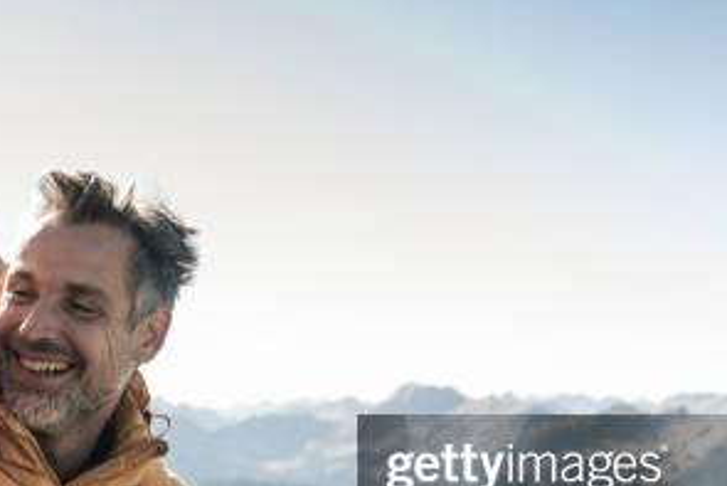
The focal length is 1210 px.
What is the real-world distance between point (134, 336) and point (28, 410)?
1.13m

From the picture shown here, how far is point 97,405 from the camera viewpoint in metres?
5.59

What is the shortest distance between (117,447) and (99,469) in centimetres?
27

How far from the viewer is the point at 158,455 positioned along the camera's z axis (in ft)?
17.6

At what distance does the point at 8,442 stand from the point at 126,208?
1.84 m

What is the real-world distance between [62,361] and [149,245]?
0.99 metres

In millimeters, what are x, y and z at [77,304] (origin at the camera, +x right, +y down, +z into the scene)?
(-1452, 310, 6056)

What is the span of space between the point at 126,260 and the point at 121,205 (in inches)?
11.3

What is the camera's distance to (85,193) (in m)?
6.27

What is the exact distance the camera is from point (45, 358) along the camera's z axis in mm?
5659

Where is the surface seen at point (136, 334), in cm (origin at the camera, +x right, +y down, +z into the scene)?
(-119, 48, 629)

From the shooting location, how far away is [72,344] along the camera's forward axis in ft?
19.0

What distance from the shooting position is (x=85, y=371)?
18.6ft

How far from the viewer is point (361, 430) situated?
154 feet

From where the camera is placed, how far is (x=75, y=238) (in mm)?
6207

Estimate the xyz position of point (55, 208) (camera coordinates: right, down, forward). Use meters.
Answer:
(-1.62, -0.19, 6.30)

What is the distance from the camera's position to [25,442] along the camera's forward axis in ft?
15.7
